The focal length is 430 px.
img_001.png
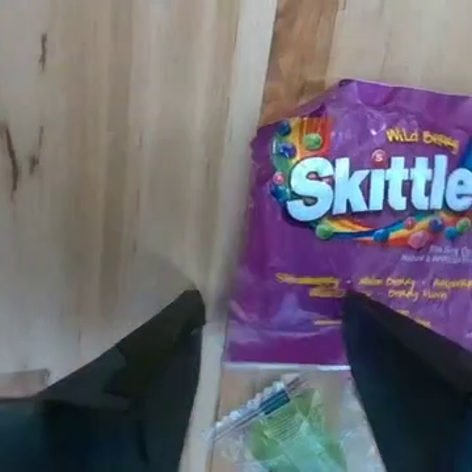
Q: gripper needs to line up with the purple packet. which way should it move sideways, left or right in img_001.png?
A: right
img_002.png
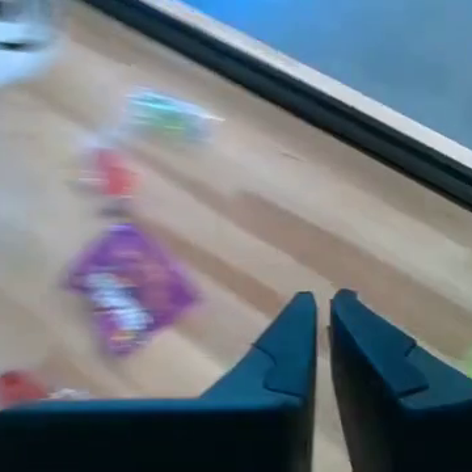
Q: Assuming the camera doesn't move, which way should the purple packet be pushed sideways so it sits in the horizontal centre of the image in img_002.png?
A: right
